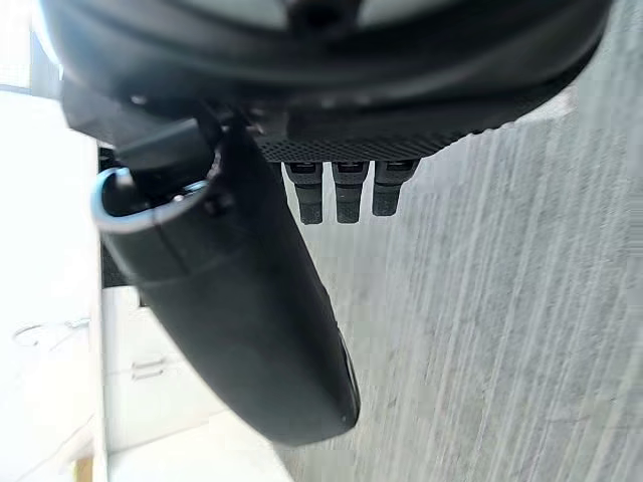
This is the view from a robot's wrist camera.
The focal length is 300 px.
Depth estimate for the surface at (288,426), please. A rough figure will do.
0.07 m.

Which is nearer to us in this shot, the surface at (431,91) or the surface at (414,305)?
The surface at (431,91).

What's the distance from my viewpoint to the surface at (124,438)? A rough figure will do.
1.39 m.

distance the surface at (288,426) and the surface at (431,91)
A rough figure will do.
0.07 m.

